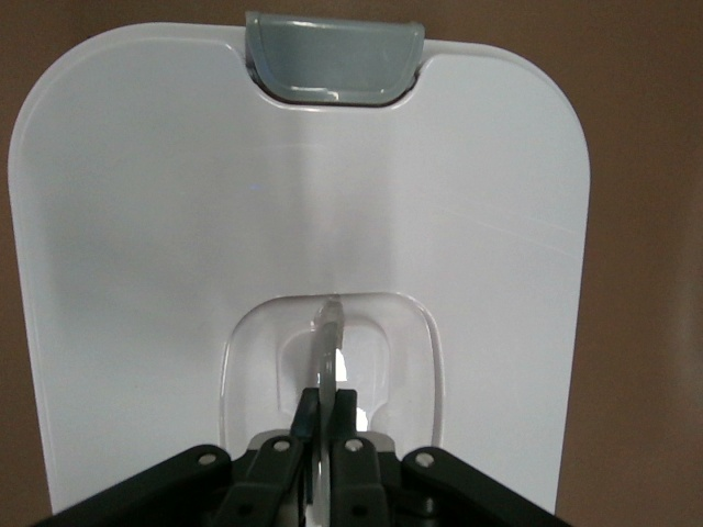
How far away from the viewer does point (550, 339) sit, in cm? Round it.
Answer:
Roughly 21 centimetres.
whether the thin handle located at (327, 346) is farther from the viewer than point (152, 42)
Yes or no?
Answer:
Yes.
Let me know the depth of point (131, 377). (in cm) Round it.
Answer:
Point (131, 377) sits about 18 centimetres away.
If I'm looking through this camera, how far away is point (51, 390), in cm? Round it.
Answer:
It's 18 centimetres away.
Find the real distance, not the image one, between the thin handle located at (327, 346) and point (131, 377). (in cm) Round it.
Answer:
Roughly 9 centimetres.
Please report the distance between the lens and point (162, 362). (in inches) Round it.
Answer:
It's 7 inches away.
